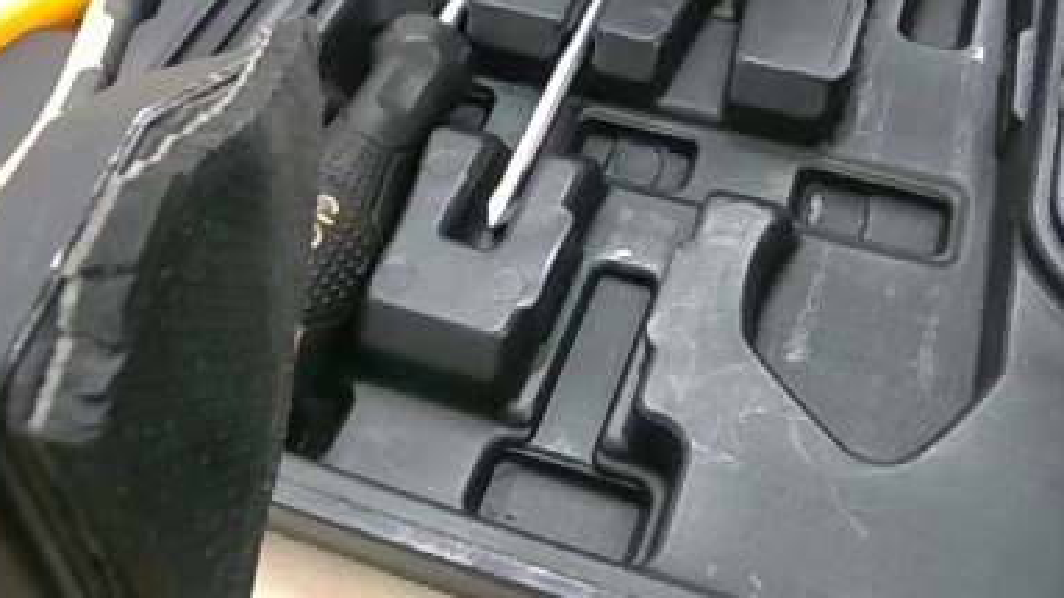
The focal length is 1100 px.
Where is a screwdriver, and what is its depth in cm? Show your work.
Position in the image: (420, 76)
Edges: (375, 54), (459, 98)
Size in pixels = √((459 − 375)² + (98 − 54)²) = 95 px
Actual size ≈ 1.7 cm
Distance from the camera = focal length × actual size ÷ size in pixels = 1100 × 1.7 ÷ 95 = 19.7 cm
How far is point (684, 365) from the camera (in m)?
0.170
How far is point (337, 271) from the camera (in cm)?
17.7
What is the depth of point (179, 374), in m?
0.066
